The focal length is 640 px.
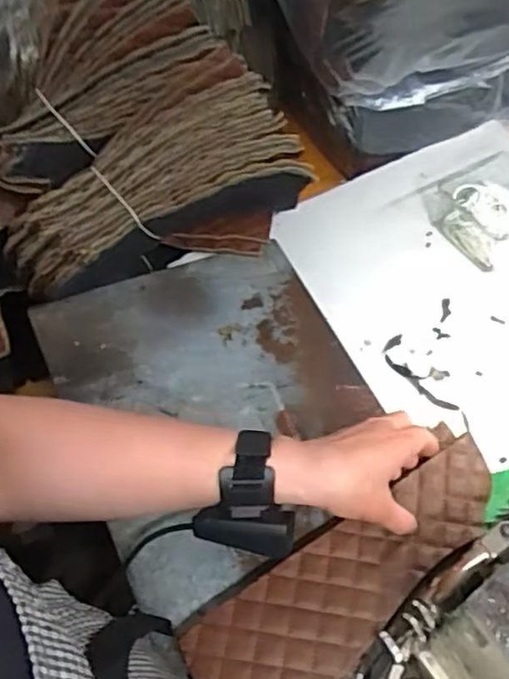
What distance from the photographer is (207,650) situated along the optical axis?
1.412 feet

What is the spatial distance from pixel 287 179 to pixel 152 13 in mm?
183

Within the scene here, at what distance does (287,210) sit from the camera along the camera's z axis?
71.9cm

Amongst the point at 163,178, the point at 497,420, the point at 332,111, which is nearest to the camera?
the point at 497,420

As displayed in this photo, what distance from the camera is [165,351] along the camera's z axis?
24.11 inches

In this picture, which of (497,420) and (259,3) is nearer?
(497,420)

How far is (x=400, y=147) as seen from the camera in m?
0.756

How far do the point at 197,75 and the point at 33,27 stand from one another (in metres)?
0.189

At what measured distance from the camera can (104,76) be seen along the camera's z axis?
2.122 ft

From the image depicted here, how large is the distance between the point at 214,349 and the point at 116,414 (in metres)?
0.195

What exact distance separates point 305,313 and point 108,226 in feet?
0.652

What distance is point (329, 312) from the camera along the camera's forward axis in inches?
24.62

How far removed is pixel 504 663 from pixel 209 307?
41.4 centimetres

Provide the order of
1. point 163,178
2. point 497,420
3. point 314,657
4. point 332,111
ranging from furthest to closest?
point 332,111
point 163,178
point 497,420
point 314,657

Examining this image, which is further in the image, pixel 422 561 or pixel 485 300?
pixel 485 300

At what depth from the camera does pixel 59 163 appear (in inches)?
25.57

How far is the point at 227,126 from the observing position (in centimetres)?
62.5

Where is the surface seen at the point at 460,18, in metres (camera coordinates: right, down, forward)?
(0.184, -0.283, 0.588)

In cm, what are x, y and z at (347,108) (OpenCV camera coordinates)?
(10.1, -24.5, 71.1)

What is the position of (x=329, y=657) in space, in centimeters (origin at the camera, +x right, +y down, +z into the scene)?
(5.1, 22.0, 42.3)

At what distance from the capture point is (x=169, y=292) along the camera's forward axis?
65.9 centimetres

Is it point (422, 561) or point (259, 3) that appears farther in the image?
point (259, 3)

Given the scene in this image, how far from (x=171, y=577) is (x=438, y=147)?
565mm
